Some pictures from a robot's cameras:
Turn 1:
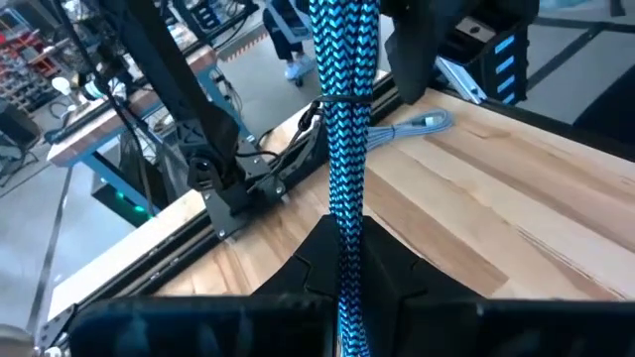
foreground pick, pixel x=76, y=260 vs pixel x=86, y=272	Pixel x=86, y=272
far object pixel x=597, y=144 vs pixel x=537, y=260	Pixel x=597, y=144
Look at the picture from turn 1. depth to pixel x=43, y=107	445.3cm
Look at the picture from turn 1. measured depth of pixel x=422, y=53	16.8cm
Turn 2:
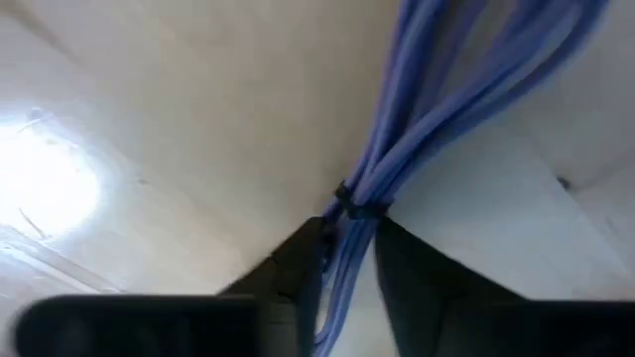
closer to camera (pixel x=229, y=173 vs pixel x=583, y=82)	Pixel x=583, y=82
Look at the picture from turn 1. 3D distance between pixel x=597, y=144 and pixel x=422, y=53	32.3cm
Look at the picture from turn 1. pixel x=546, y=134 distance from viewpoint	39.5cm
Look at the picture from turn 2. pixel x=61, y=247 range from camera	12.6cm
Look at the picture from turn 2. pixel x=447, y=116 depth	7.8cm
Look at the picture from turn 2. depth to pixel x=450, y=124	8.1cm
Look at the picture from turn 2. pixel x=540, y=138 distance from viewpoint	8.7cm
